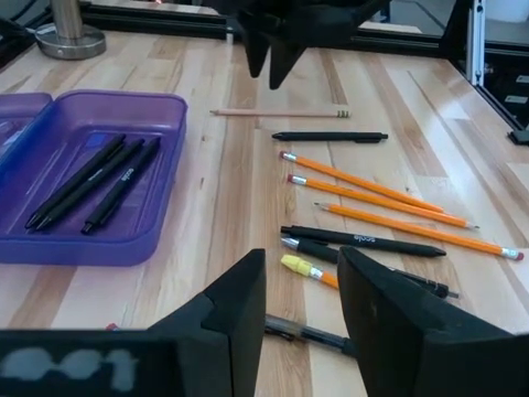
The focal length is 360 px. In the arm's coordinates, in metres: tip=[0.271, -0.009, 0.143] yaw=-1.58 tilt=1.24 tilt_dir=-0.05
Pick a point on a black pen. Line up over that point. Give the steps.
Black pen: pixel (115, 145)
Going straight down, the gripper lands: below the picture
Gap right in the picture ~ -0.163 m
Gap up in the picture ~ 0.251 m
Picture right, in the arm's axes = (cos(yaw), sin(yaw)) = (cos(-1.58), sin(-1.58)) = (-0.009, -1.000)
Picture up, in the arm's axes = (-sin(yaw), cos(yaw)) = (1.000, -0.009)
Move = gap right * picture right + gap up * picture up = -0.163 * (-0.009, -1.000) + 0.251 * (1.000, -0.009) = (0.252, 0.161) m
Goal = tip + move = (0.271, -0.009) + (0.252, 0.161) = (0.523, 0.152) m
Distance to move = sqrt(0.252**2 + 0.161**2) = 0.299 m
Already lined up (within 0.02 m)? 0.299 >= 0.02, so no
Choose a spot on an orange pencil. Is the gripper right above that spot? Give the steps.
Orange pencil: pixel (351, 213)
Going straight down, the gripper lands: below the picture
Gap right in the picture ~ 0.074 m
Gap up in the picture ~ 0.182 m
Picture right, in the arm's axes = (cos(yaw), sin(yaw)) = (cos(-1.58), sin(-1.58)) = (-0.009, -1.000)
Picture up, in the arm's axes = (-sin(yaw), cos(yaw)) = (1.000, -0.009)
Move = gap right * picture right + gap up * picture up = 0.074 * (-0.009, -1.000) + 0.182 * (1.000, -0.009) = (0.181, -0.076) m
Goal = tip + move = (0.271, -0.009) + (0.181, -0.076) = (0.452, -0.085) m
Distance to move = sqrt(0.181**2 + (-0.076)**2) = 0.196 m
Lined up (within 0.02 m)? 0.196 >= 0.02, so no
